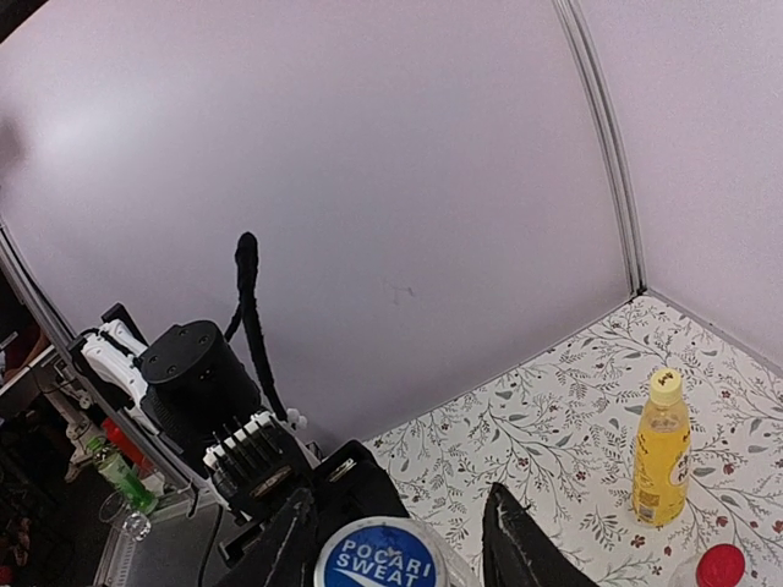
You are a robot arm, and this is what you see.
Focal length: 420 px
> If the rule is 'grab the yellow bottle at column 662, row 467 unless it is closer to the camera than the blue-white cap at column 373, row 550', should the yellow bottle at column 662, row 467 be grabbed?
yes
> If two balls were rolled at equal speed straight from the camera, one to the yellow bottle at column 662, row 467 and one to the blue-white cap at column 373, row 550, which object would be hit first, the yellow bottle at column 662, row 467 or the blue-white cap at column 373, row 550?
the blue-white cap
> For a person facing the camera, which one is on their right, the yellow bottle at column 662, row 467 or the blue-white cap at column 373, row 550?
the blue-white cap
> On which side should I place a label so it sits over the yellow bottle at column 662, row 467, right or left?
right
